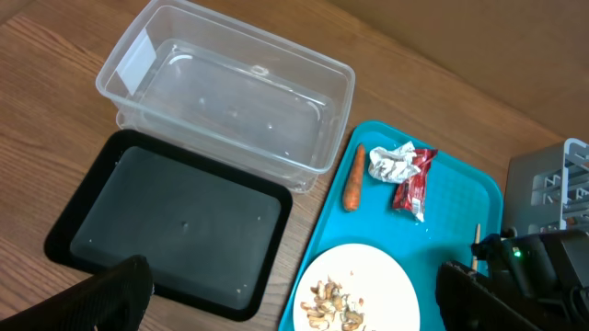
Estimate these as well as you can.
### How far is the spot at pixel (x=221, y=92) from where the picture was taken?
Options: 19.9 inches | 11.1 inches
19.9 inches

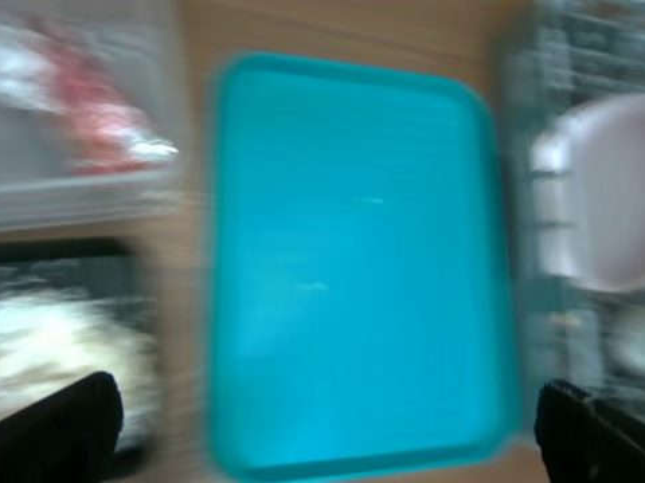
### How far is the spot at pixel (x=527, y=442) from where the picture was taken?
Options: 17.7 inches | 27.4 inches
17.7 inches

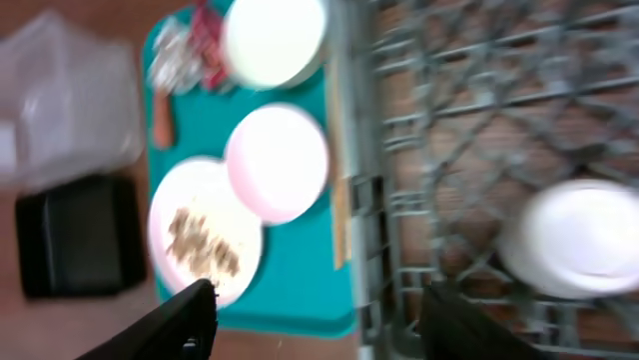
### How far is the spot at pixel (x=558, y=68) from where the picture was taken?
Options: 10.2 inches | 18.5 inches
10.2 inches

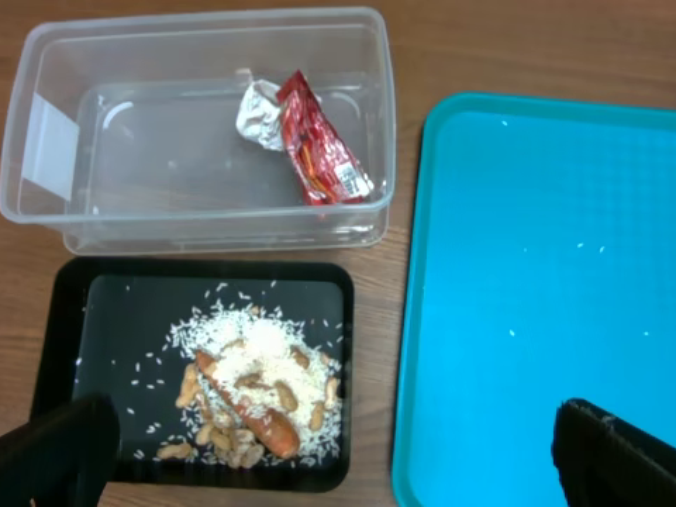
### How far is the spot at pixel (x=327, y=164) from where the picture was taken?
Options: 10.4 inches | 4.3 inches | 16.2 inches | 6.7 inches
16.2 inches

